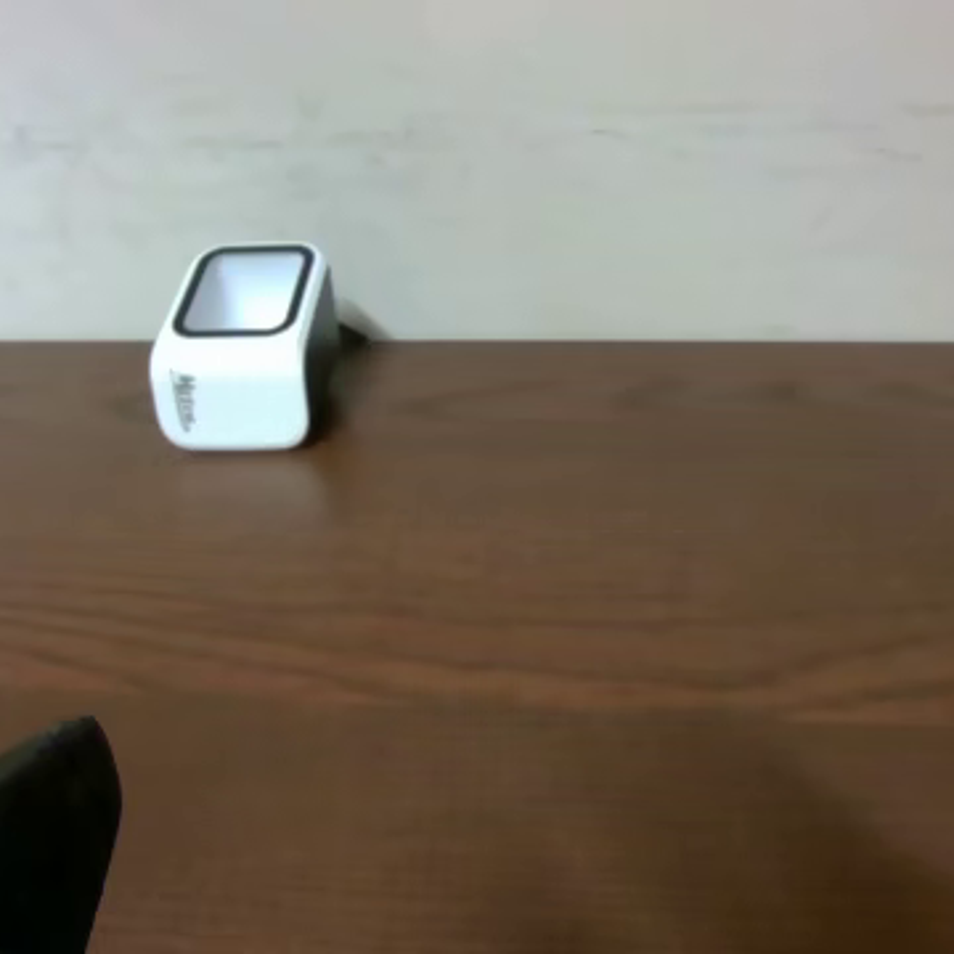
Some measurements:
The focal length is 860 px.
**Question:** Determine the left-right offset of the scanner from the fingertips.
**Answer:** Estimate: 15.7 cm left.

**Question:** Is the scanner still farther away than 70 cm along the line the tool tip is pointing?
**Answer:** no

